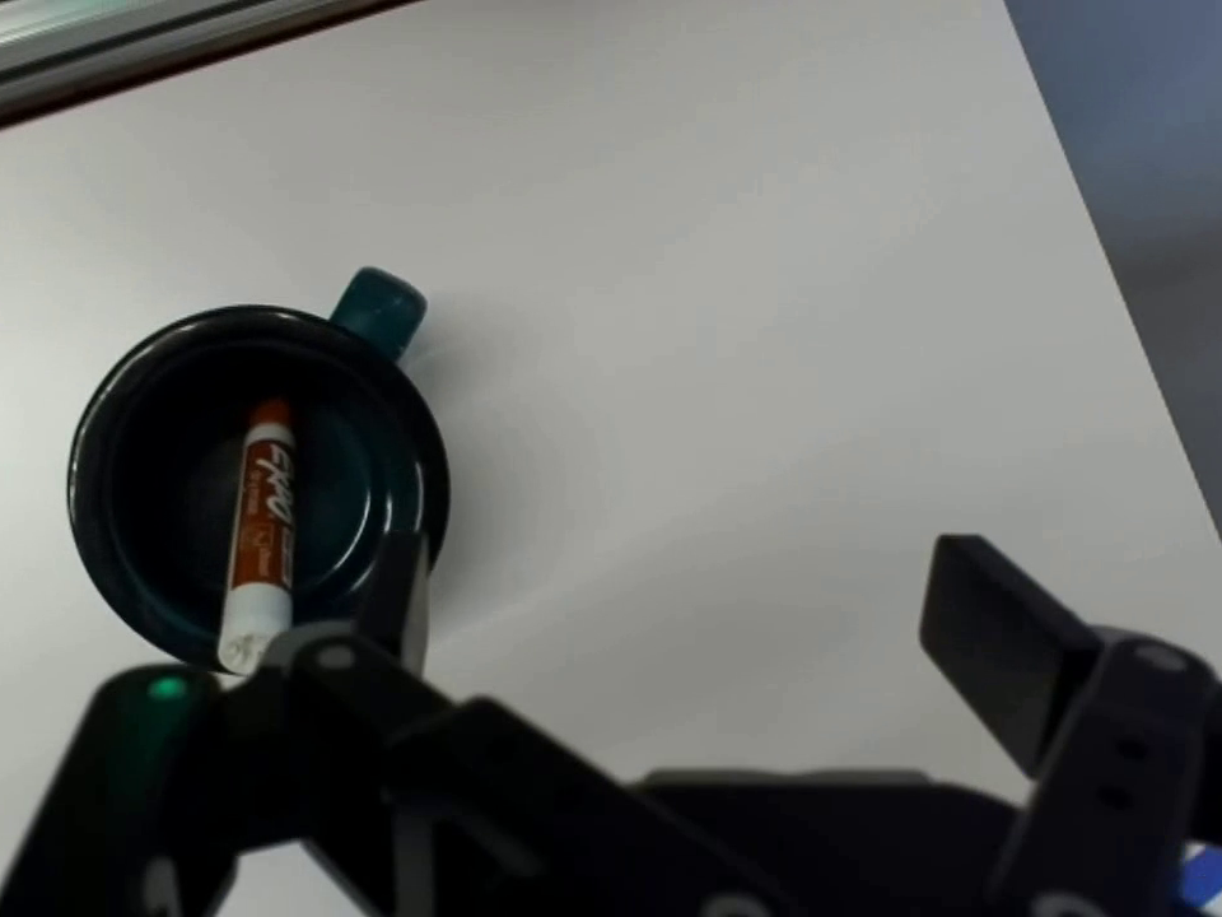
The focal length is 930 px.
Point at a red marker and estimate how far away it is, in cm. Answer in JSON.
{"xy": [266, 510], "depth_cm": 25.5}
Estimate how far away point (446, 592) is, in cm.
36.3
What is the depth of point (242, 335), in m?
0.254
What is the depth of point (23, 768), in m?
0.322
